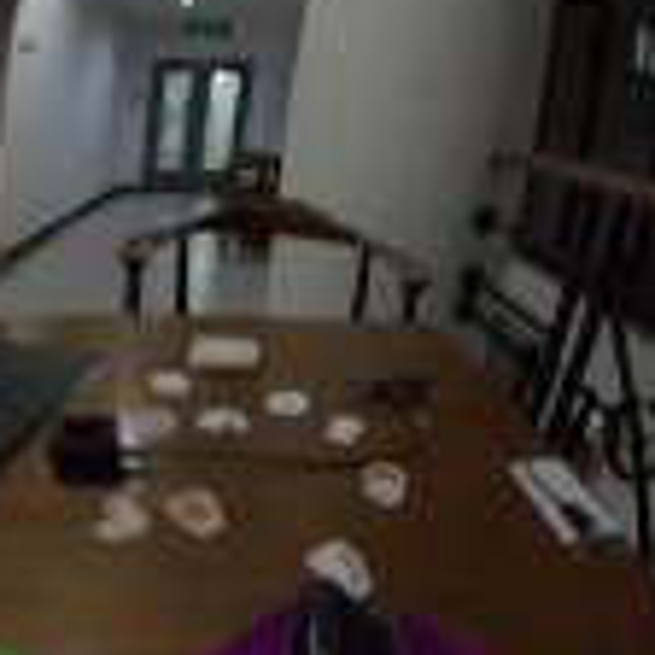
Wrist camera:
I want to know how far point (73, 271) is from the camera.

I'd say 3.24 m.

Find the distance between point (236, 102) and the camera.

Estimated at 6.20 m.

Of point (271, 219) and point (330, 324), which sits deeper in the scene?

point (271, 219)

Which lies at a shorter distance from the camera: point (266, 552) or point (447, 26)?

Point (266, 552), I think.

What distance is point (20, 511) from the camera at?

It's about 0.28 m away.

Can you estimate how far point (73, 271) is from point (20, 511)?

Estimated: 3.38 m.

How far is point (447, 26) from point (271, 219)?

About 0.76 m.

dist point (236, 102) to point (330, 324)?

6.40 m or so.

